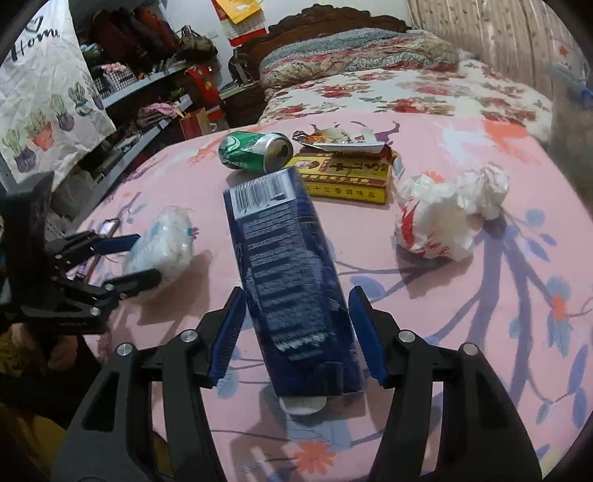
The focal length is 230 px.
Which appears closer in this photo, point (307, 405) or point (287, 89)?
point (307, 405)

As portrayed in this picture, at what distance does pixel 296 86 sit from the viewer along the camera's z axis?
1.08 meters

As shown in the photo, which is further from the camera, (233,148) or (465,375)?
(233,148)

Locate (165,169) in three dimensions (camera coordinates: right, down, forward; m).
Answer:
(-0.324, -0.172, 0.484)

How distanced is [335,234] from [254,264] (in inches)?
4.39

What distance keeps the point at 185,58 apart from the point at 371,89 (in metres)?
1.74

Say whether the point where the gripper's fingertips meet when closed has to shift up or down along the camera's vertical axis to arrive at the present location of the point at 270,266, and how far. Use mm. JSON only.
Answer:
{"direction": "up", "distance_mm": 22}

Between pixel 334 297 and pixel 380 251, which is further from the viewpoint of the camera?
pixel 380 251

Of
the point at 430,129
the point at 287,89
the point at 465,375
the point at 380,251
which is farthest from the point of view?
the point at 287,89

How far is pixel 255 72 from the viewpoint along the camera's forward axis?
1765 mm

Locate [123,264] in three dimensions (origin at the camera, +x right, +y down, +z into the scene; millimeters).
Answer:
(-186, 28, 193)

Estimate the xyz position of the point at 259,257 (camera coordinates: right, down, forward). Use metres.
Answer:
(-0.019, 0.010, 0.115)

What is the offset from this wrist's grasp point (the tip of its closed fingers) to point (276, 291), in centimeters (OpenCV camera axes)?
(-1.1, -1.0, -1.9)

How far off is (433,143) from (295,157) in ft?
0.70

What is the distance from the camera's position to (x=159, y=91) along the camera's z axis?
1343 mm

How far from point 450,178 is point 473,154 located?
9.6 centimetres

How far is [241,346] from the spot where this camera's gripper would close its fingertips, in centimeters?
7.1

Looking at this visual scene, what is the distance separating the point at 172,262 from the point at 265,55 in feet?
7.55

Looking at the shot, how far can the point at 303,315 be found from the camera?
106mm

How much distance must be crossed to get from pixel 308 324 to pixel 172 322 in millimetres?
158

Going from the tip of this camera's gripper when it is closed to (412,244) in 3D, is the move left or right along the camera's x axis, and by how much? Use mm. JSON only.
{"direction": "right", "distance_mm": 73}

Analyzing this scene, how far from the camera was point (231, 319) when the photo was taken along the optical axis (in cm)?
9.1

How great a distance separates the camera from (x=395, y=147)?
29.2 centimetres

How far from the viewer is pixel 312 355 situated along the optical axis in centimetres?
10.0

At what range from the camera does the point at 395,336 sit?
0.07 meters

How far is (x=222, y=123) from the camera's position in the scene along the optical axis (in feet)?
6.07

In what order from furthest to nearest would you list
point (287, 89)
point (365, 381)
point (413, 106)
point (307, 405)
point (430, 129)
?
point (287, 89) > point (413, 106) > point (430, 129) > point (365, 381) > point (307, 405)
